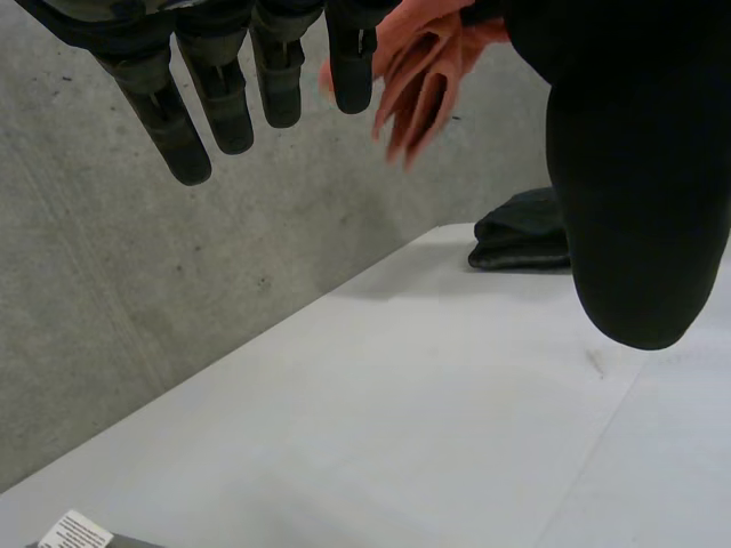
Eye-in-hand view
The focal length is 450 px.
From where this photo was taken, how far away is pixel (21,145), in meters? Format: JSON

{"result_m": 0.528}

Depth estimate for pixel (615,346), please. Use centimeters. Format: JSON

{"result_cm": 39.5}

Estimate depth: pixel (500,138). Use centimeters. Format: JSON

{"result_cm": 117.0}

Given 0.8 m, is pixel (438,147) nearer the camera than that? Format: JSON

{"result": false}

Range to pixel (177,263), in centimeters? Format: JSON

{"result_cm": 65.0}

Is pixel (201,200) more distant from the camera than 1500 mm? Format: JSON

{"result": false}

